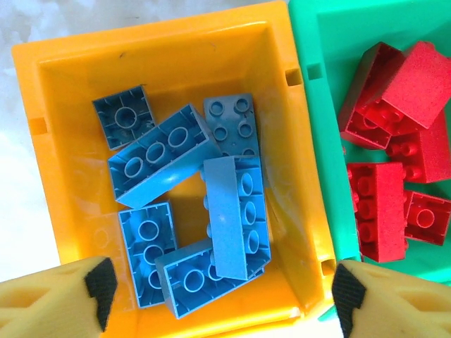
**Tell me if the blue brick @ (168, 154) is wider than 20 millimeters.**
yes

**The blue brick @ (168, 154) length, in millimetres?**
65

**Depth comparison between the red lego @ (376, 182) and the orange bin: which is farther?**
red lego

